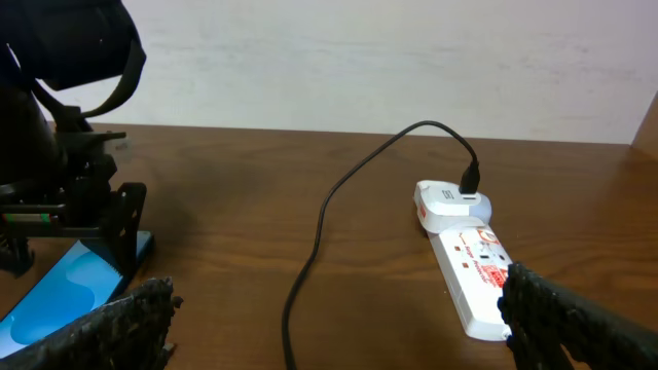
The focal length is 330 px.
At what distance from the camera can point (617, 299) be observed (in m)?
0.306

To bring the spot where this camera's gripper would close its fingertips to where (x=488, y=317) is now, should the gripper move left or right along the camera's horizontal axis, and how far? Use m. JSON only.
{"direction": "right", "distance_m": 0.127}

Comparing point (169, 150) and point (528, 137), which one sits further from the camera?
point (528, 137)

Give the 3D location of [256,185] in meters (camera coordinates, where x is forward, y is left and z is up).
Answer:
(0.455, 0.094, -0.003)

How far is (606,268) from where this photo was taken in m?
0.340

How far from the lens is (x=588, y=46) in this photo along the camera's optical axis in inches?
20.92

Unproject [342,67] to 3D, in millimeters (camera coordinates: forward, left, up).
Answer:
(558, -28, 194)

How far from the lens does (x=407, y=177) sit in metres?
0.489

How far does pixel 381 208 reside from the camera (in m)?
0.420

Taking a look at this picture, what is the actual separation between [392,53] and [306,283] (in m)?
0.404

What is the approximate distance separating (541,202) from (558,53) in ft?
0.894

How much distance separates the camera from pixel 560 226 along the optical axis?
0.398m

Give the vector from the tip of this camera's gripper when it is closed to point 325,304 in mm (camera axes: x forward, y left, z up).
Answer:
(198, 0, -72)

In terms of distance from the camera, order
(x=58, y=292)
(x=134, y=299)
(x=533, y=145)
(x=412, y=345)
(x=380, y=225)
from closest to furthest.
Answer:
(x=134, y=299) → (x=412, y=345) → (x=58, y=292) → (x=380, y=225) → (x=533, y=145)

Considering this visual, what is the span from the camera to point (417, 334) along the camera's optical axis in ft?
0.885

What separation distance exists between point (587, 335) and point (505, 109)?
60.8cm

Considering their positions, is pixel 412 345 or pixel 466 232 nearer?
pixel 412 345

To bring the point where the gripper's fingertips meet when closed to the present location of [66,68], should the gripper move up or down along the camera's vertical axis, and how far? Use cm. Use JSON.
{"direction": "up", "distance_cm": 10.9}

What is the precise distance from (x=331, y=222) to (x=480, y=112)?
37.6 cm

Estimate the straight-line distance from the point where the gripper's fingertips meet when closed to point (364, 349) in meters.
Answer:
0.190

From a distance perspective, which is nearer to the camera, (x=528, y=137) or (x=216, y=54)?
(x=216, y=54)

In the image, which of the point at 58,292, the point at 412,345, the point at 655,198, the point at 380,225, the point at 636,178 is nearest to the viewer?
the point at 412,345

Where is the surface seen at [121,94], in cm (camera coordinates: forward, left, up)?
(24.3, 15.0, 6.6)

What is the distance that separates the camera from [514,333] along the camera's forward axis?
0.090 m

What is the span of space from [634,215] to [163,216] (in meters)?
0.586

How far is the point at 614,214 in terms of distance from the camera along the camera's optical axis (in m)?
0.423

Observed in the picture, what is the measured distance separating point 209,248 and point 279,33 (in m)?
0.363
